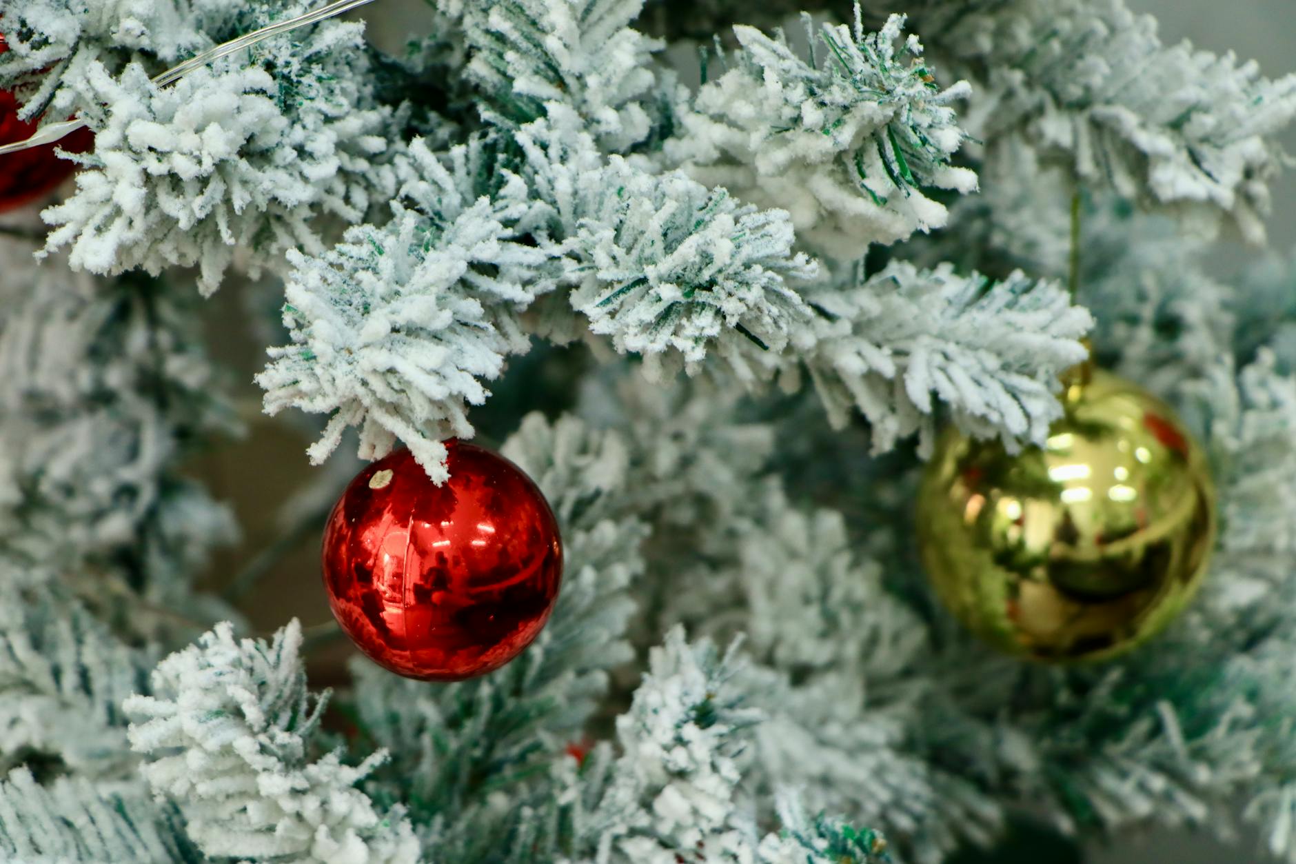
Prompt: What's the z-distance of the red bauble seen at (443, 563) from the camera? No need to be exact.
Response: 373 millimetres

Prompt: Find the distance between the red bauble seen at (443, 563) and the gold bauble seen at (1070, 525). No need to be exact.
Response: 191 millimetres

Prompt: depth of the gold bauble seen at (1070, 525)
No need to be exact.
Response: 468 millimetres

